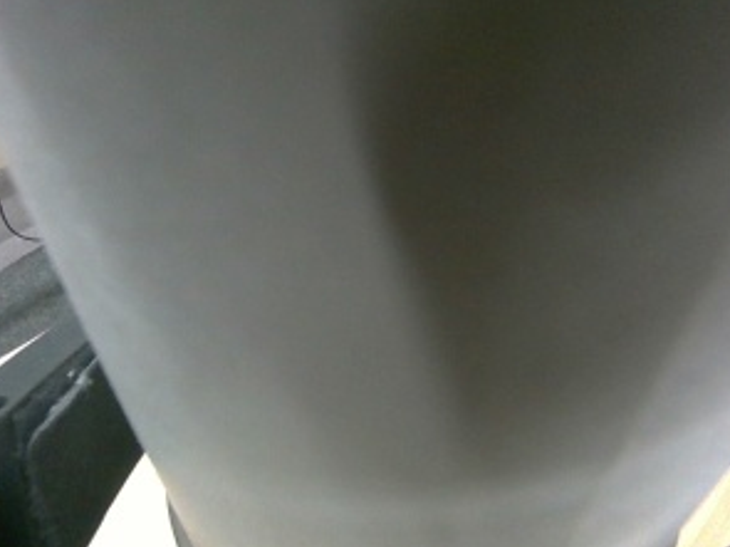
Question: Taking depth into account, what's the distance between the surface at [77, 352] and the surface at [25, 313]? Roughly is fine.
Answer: around 147 centimetres

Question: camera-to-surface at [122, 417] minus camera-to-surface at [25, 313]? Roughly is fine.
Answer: around -123 centimetres

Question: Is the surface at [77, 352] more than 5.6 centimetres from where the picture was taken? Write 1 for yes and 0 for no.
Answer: 1

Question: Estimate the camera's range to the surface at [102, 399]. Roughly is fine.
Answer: around 7 centimetres

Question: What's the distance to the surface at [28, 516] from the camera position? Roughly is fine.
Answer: around 6 centimetres

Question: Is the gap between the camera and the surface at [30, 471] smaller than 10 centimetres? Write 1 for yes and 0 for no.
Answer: 1

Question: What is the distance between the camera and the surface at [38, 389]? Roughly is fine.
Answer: around 6 centimetres

